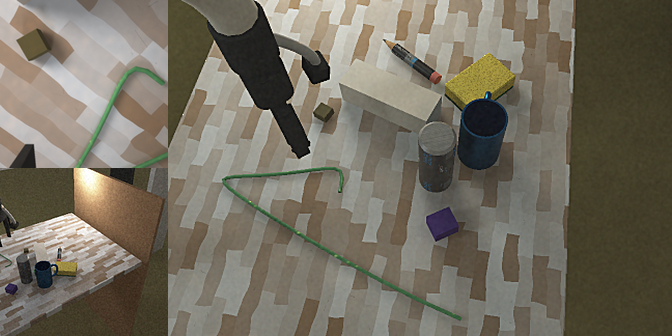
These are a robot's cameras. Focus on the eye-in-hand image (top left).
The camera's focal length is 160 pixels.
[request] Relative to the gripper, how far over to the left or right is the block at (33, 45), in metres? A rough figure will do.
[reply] I'd say 0.06 metres left.
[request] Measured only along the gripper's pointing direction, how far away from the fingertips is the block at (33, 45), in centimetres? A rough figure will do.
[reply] It's 8 centimetres.
